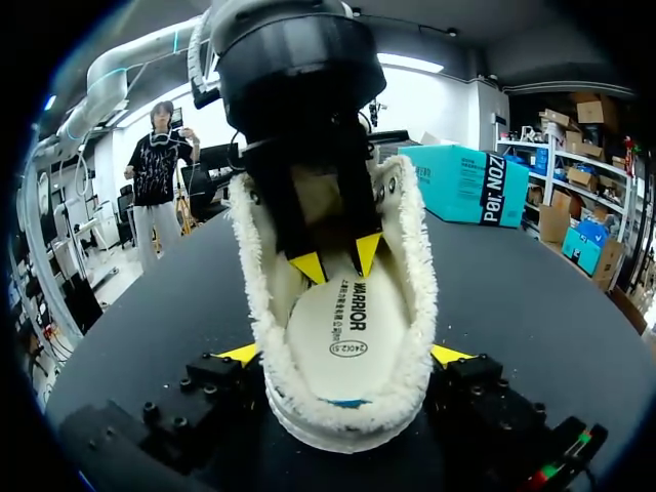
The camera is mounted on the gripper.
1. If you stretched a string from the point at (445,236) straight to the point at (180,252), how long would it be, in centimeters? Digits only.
39.6
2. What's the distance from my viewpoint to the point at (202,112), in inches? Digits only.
82.5
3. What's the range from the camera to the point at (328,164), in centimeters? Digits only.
13.1
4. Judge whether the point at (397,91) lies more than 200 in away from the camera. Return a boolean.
false
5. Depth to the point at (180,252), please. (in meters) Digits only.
0.248
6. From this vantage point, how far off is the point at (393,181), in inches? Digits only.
5.0
